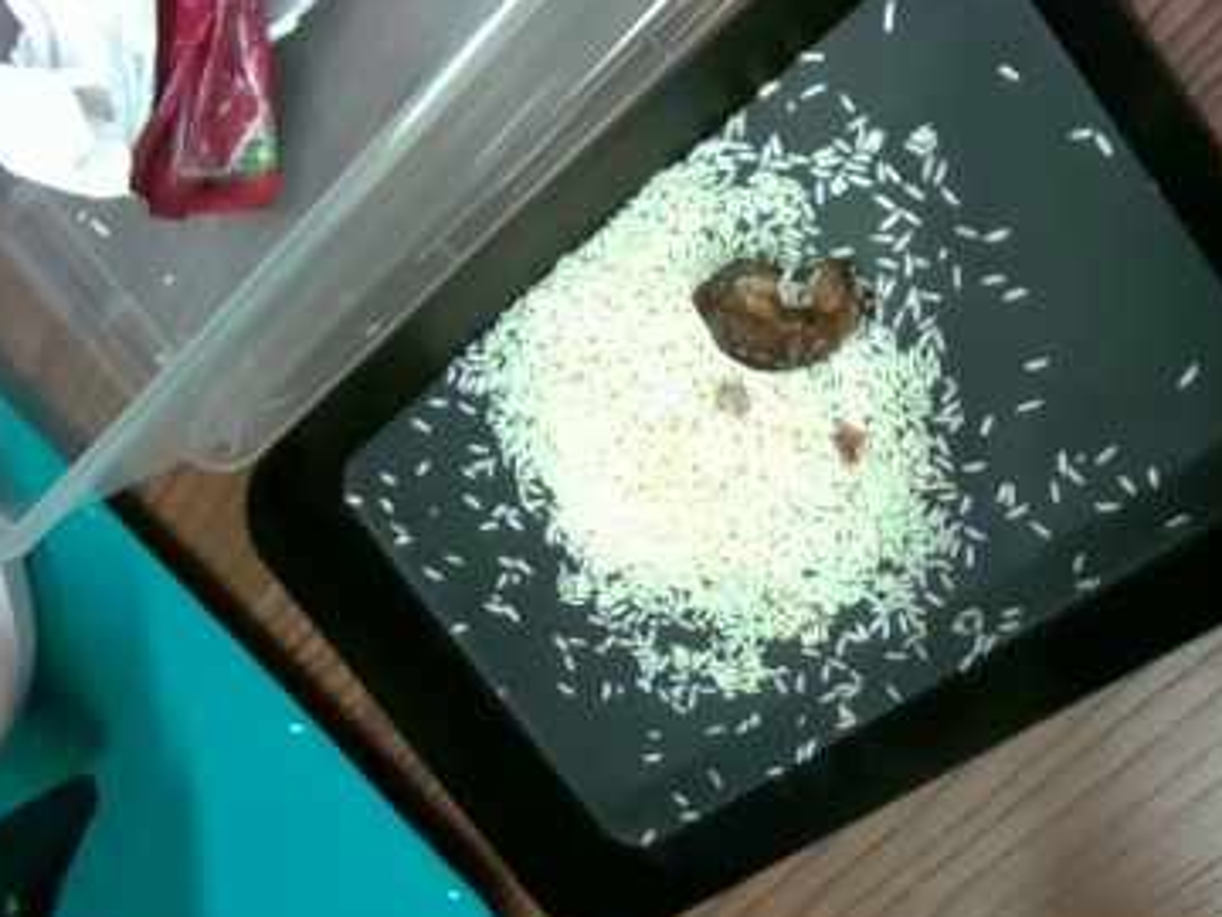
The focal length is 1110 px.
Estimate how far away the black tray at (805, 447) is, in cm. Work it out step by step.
Actual span: about 20.3 cm
Edge pixels: (600, 140), (1000, 738)
Apparent span = sqrt((1000 - 600)^2 + (738 - 140)^2) = 719 px
Depth = focal length * actual span / apparent span = 1110 * 20.3 / 719 = 31.3 cm
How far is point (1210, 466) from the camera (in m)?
0.292
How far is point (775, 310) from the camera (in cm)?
30.1
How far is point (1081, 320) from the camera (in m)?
0.289
